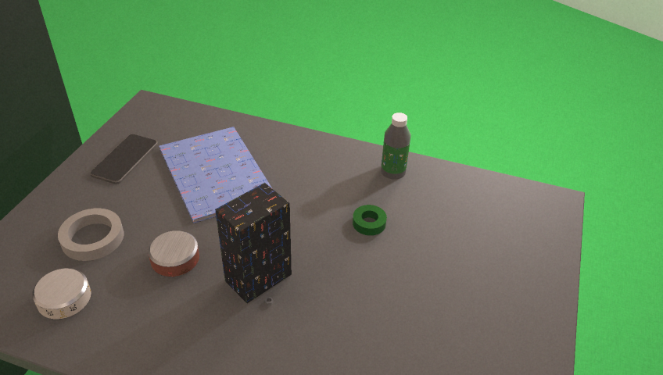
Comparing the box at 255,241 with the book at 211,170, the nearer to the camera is the box.
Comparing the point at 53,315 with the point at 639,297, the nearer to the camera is the point at 53,315.
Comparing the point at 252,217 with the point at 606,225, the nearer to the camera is the point at 252,217.
